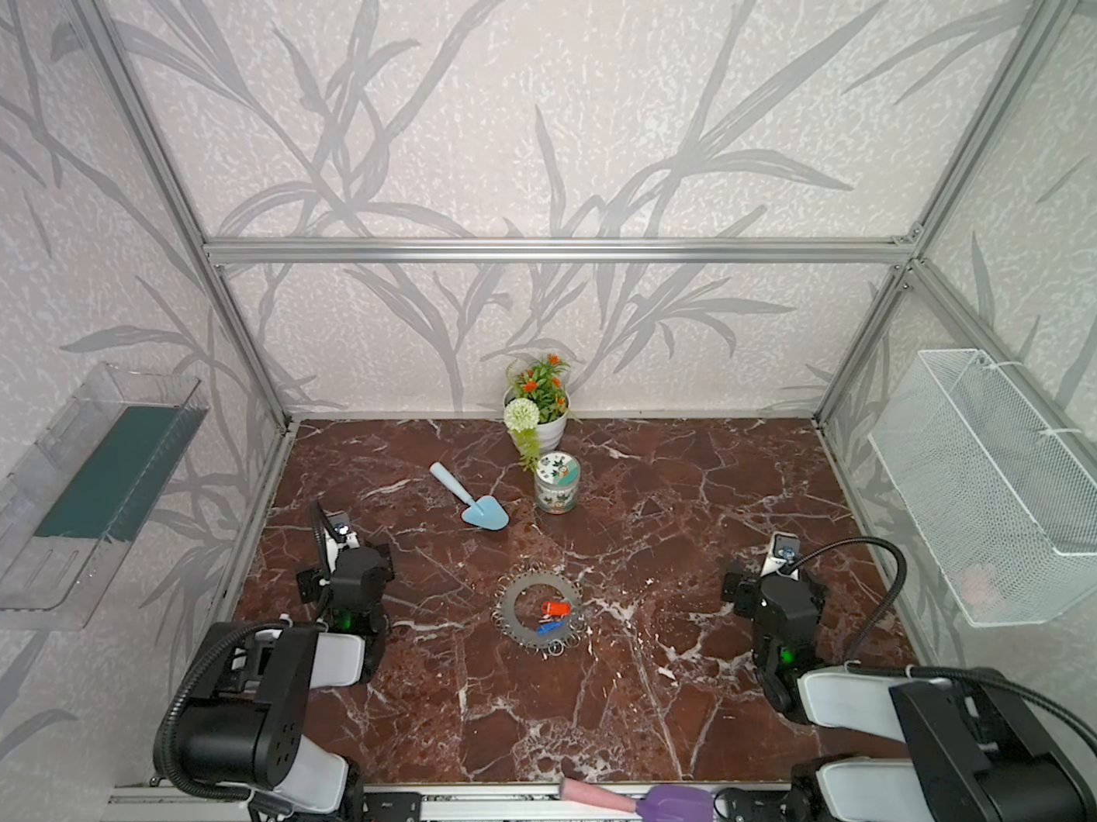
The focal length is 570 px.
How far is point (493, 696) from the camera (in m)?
0.864
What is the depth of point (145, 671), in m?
0.851
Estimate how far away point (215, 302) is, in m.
1.019
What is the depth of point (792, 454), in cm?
118.6
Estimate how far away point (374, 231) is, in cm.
96.6
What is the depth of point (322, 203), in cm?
92.8
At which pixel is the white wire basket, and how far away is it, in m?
(1003, 540), 0.791 m
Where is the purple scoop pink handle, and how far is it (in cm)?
(682, 814), 75.1 cm
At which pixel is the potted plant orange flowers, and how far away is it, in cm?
(537, 402), 106.0 cm
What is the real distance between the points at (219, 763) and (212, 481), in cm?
70.9
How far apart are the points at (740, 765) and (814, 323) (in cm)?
81.3
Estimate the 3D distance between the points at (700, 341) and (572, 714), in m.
0.750
